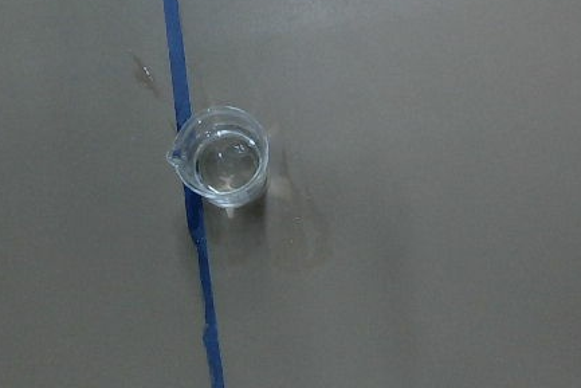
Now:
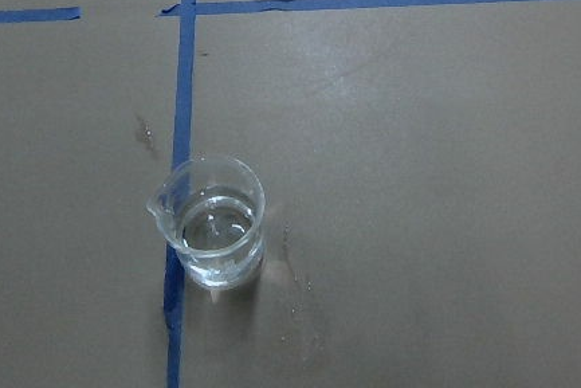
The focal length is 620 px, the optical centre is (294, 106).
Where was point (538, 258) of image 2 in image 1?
[499, 151]
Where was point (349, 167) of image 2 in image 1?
[333, 86]
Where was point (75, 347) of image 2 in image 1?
[120, 268]
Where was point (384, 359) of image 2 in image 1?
[375, 248]
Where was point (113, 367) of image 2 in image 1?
[155, 280]
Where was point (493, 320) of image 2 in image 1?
[462, 207]
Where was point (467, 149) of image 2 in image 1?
[437, 59]
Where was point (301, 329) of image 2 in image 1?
[305, 232]
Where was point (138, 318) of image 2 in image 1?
[169, 239]
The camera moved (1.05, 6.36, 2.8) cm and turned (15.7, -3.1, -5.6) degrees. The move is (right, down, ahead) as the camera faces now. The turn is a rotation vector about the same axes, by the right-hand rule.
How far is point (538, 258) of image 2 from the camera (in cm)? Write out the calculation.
Same point in image 1: (499, 151)
Lens distortion: small
Corrected for the turn = (499, 151) rotated by (-15.7, 3.1, 5.6) degrees = (537, 356)
Shift in y = 356 - 258 = 98 px
Pixels from centre = 356 - 106 = 250 px
Depth = (focal length × move down - pixels from centre × move ahead) / shift = (620 × 6.36 - 250 × 2.8) / 98 = (3943.2 - 700) / 98 = 3243.2 / 98 = 33.1 cm
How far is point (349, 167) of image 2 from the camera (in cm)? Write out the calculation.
Same point in image 1: (333, 86)
Lens distortion: small
Corrected for the turn = (333, 86) rotated by (-15.7, 3.1, 5.6) degrees = (362, 265)
Shift in y = 265 - 167 = 98 px
Pixels from centre = 265 - 106 = 159 px
Depth = (focal length × move down - pixels from centre × move ahead) / shift = (620 × 6.36 - 159 × 2.8) / 98 = (3943.2 - 445.2) / 98 = 3498 / 98 = 35.7 cm
